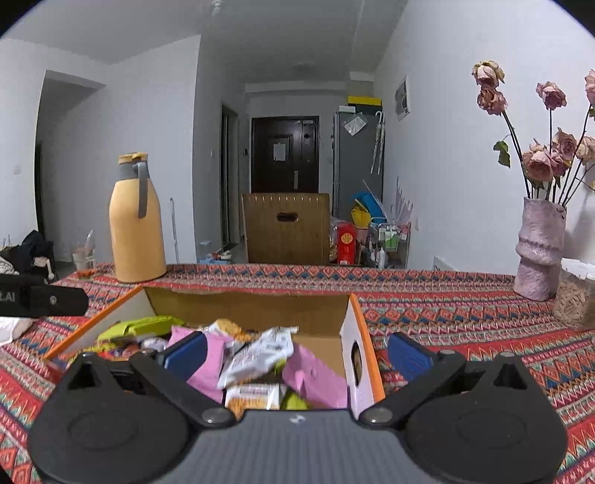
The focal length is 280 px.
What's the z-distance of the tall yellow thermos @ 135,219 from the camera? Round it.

55 cm

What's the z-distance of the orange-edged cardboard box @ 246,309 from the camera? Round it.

39 cm

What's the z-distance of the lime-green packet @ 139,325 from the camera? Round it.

29 cm

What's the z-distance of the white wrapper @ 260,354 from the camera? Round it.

24 cm

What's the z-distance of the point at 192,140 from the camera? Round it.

245 cm

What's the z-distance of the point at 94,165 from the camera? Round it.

253 cm

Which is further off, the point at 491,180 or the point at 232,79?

the point at 232,79

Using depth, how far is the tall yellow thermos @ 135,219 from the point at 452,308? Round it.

70 cm

